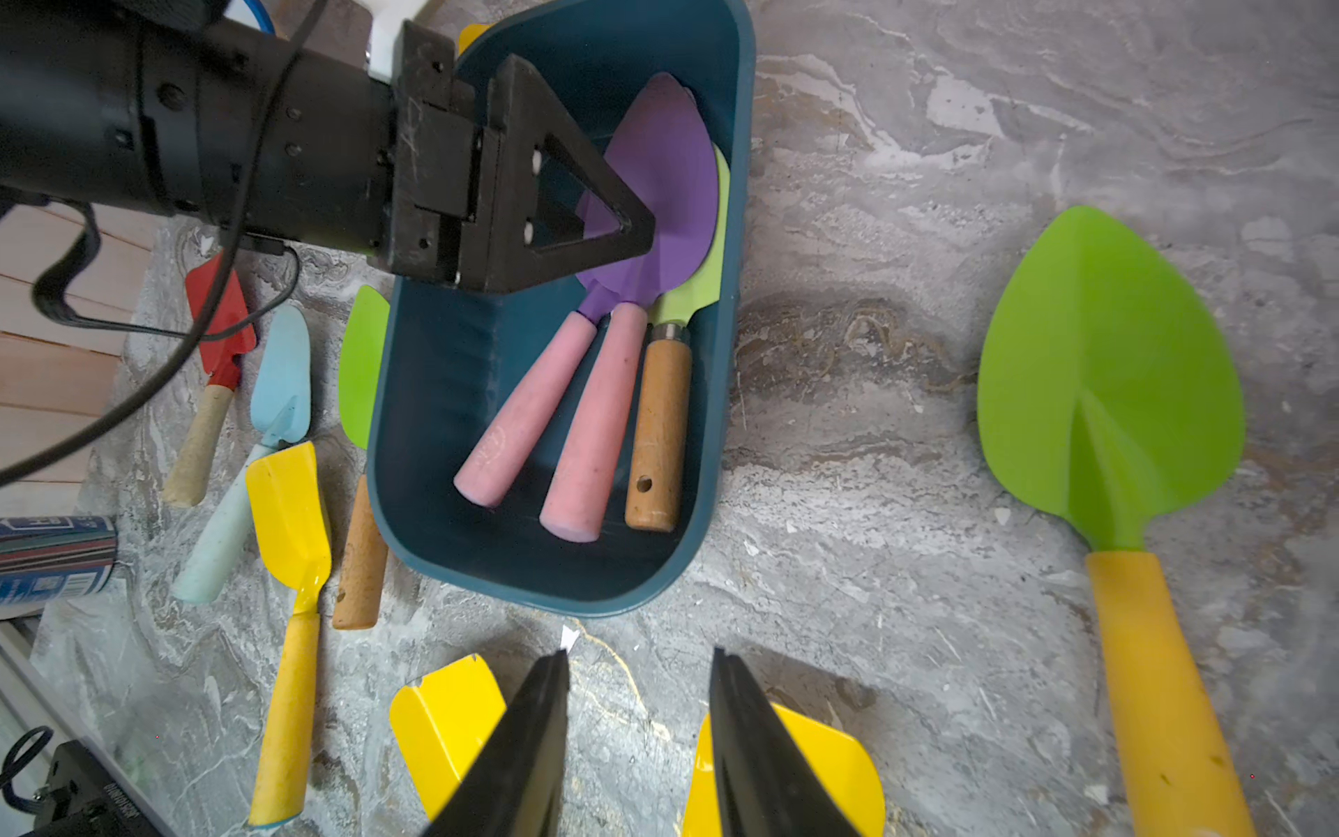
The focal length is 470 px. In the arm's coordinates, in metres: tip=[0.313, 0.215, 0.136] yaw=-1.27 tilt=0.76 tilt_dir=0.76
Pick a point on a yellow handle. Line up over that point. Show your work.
Yellow handle: at (1161, 684)
Where the gripper would land: (755, 592)
Offset right in the image ≈ 0.123 m
Offset up in the image ≈ -0.015 m
Image right, in the arm's axes = (cos(yaw), sin(yaw)) = (cos(-1.27), sin(-1.27)) = (0.296, -0.955)
Image up, in the arm's axes = (-sin(yaw), cos(yaw)) = (0.955, 0.296)
Move = offset right × image right + offset up × image up = 0.123 × (0.296, -0.955) + (-0.015) × (0.955, 0.296) = (0.022, -0.122) m
Goal = tip + move = (0.313, 0.215) + (0.022, -0.122) = (0.335, 0.093) m
Length of the move = √(0.022² + (-0.122)²) = 0.124 m
Lined up to begin with (within 0.02 m)? 0.124 ≥ 0.02, so no
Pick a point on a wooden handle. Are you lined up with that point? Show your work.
Wooden handle: at (655, 419)
Where the gripper would land: (755, 592)
Offset right in the image ≈ -0.034 m
Offset up in the image ≈ 0.069 m
Image right, in the arm's axes = (cos(yaw), sin(yaw)) = (cos(-1.27), sin(-1.27)) = (0.296, -0.955)
Image up, in the arm's axes = (-sin(yaw), cos(yaw)) = (0.955, 0.296)
Move = offset right × image right + offset up × image up = -0.034 × (0.296, -0.955) + 0.069 × (0.955, 0.296) = (0.056, 0.053) m
Goal = tip + move = (0.313, 0.215) + (0.056, 0.053) = (0.369, 0.268) m
Length of the move = √(0.056² + 0.053²) = 0.077 m
Lined up (within 0.02 m)? 0.077 ≥ 0.02, so no
